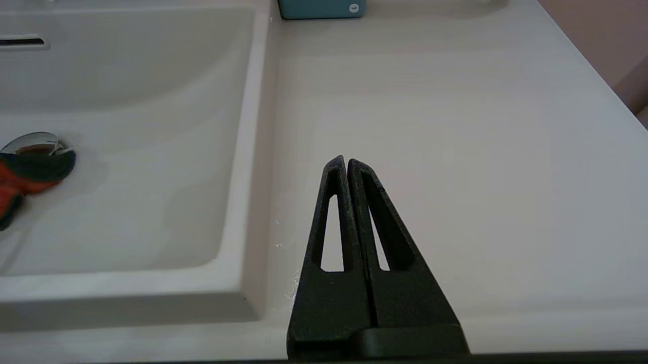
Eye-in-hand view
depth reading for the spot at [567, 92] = 36cm
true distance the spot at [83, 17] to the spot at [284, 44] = 23cm
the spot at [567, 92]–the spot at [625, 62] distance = 40cm
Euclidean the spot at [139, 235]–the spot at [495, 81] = 42cm
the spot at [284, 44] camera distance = 42cm
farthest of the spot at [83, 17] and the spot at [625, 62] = the spot at [625, 62]
